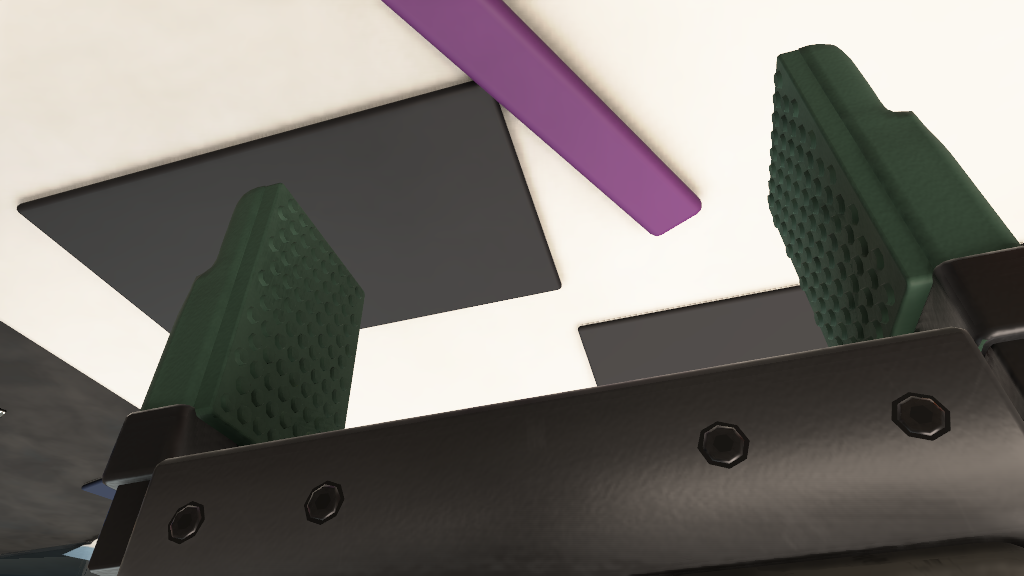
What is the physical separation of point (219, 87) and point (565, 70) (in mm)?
131

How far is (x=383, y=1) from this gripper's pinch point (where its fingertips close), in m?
0.114

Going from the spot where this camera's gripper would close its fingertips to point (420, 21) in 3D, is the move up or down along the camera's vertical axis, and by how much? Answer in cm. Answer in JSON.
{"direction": "up", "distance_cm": 6.9}

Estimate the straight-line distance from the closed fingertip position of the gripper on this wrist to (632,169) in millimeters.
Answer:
140

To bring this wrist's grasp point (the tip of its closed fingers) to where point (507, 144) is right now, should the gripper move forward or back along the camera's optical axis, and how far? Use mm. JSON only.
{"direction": "forward", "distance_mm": 123}

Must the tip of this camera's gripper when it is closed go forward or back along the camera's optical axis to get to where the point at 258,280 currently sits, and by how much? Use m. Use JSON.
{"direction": "back", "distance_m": 0.020}

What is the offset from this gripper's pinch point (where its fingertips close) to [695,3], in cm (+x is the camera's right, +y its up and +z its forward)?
(5.9, 7.9, 8.5)

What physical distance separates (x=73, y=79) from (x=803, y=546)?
277mm

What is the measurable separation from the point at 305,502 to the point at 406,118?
0.195 metres

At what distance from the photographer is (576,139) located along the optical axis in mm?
246

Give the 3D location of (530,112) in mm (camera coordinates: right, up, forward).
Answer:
(7, 67, 236)

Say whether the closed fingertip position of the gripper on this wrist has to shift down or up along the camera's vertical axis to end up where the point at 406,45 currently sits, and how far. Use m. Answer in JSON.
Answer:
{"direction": "up", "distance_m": 0.068}

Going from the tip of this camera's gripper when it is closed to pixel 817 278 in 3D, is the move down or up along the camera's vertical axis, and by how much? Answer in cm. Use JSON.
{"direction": "down", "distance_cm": 1.8}

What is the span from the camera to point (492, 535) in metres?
0.061

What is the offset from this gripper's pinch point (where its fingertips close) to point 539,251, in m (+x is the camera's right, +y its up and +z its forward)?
(0.009, -0.002, 0.173)

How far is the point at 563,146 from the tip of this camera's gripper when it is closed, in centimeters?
12.5

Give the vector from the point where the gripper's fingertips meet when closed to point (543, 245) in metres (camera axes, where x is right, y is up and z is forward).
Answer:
(0.011, 0.001, 0.171)

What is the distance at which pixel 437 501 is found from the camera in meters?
0.065

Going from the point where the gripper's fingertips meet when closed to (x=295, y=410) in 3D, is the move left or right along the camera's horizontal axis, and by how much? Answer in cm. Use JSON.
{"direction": "left", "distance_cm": 4.4}

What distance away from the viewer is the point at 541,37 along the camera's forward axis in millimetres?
223
